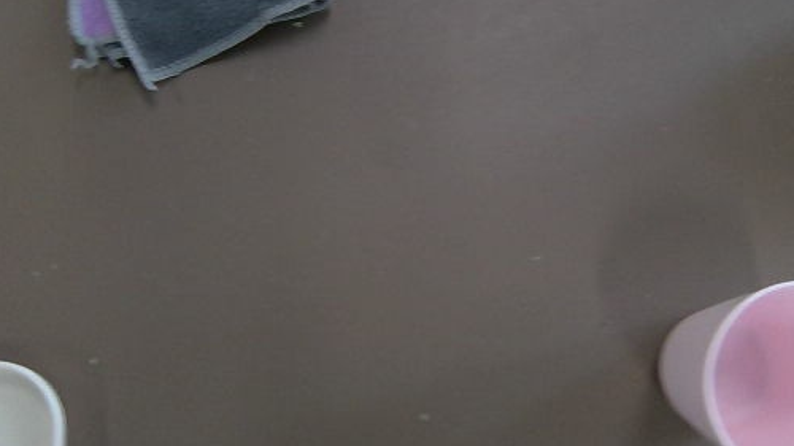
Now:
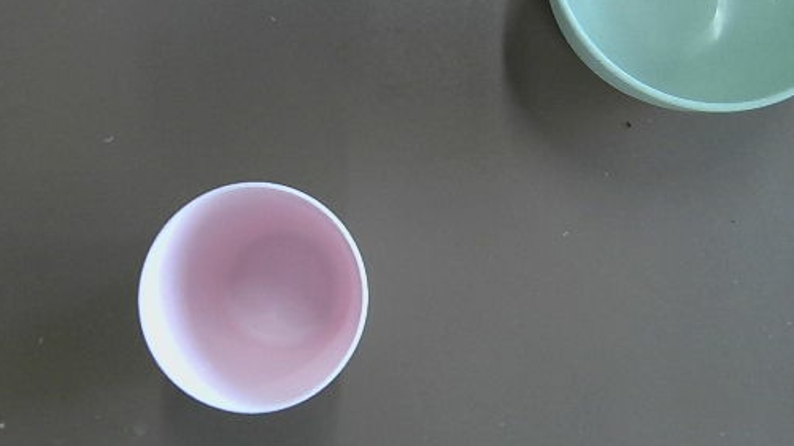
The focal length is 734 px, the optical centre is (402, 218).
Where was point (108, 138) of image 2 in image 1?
[532, 259]
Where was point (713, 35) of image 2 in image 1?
out of view
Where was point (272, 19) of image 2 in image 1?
[656, 133]
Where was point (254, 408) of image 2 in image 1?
out of view
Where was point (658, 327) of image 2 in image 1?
out of view
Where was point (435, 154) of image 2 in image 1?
out of view
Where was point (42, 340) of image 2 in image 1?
out of view
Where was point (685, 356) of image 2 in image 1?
out of view
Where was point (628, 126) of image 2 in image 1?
out of view
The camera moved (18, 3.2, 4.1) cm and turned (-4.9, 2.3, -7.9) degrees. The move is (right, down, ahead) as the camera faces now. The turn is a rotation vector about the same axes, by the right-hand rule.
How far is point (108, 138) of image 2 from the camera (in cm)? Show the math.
In image 1: (532, 259)
Lens distortion: small
Corrected for the turn = (532, 259) rotated by (4.9, -2.3, 7.9) degrees = (499, 212)
Disparity in x = 499 - 108 = 391 px
Pixels from centre = 499 - 402 = 97 px
Depth = (focal length × move right - pixels from centre × move ahead) / disparity = (734 × 18 - 97 × 4.1) / 391 = (13212 - 397.7) / 391 = 12814.3 / 391 = 32.8 cm
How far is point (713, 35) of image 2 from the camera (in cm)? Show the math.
In image 1: out of view, so can't triangulate
Depth ≈ 33.0 cm
